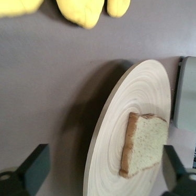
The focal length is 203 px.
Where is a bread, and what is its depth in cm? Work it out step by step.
Location: (146, 144)
Opposite edges: (139, 172), (150, 113)
Apparent size = √((150 - 139)² + (172 - 113)²) = 60 px
Real size ≈ 11.4 cm
Depth = focal length × real size / apparent size = 203 × 11.4 / 60 = 38.6 cm
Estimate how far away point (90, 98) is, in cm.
28.5
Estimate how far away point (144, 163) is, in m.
0.400
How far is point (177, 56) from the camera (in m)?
0.632
